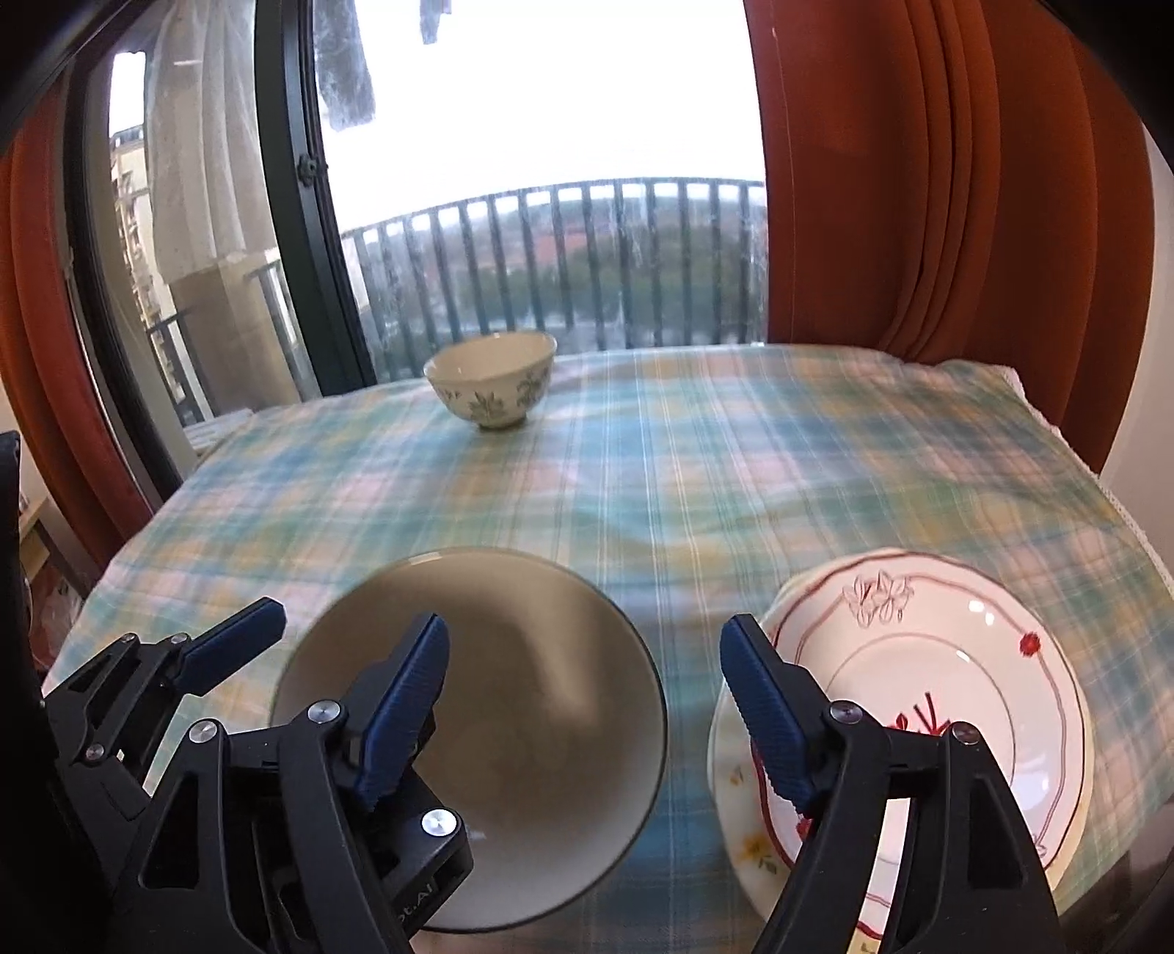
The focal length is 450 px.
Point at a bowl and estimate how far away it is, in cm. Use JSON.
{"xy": [491, 379], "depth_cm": 34.7}
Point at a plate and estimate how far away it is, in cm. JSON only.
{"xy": [915, 637], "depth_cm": 16.6}
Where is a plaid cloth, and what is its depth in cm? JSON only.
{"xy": [687, 478], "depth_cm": 33.0}
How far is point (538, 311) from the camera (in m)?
0.661
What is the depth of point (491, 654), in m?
0.159
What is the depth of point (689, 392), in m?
0.440
